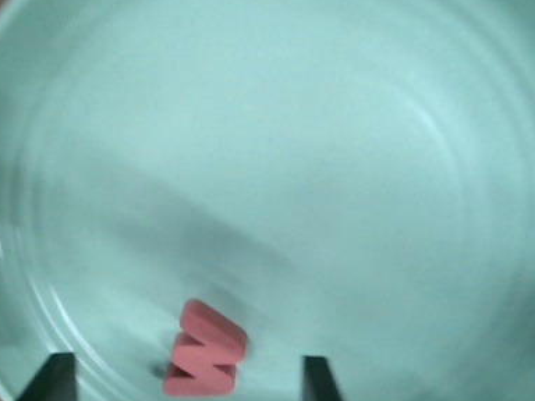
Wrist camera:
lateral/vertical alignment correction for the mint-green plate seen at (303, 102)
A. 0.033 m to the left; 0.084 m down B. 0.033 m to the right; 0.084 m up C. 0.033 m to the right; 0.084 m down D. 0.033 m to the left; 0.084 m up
B
